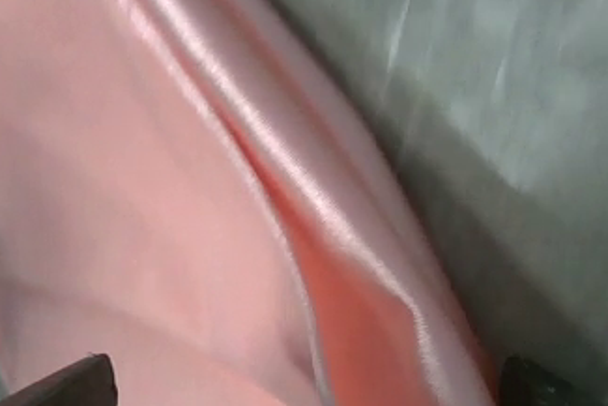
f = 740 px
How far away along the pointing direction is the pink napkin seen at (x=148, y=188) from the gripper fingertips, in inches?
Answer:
3.1 inches ahead.
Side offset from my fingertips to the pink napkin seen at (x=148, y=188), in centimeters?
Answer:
That's 4.9 centimeters left.
